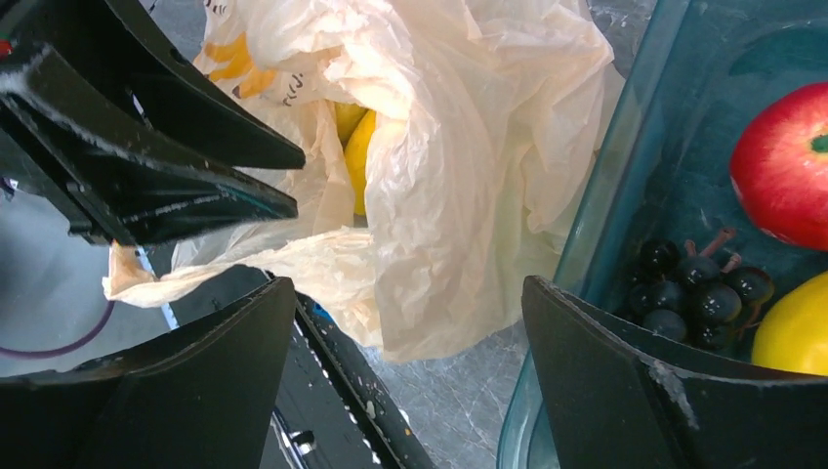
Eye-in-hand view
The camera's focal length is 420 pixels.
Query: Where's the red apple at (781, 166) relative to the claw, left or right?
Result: Should be right.
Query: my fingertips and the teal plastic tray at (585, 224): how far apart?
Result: I'd put it at 98 millimeters.
